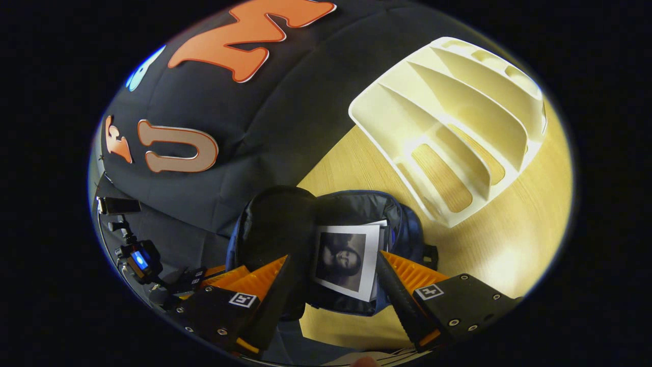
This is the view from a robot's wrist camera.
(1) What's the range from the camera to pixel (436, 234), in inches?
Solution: 9.5
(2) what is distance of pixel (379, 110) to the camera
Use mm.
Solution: 252
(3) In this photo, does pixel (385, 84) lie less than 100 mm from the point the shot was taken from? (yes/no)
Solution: no
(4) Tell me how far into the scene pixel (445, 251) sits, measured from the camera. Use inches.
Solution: 8.5
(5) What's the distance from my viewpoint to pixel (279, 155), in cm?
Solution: 46.4
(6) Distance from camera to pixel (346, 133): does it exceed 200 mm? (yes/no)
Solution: yes
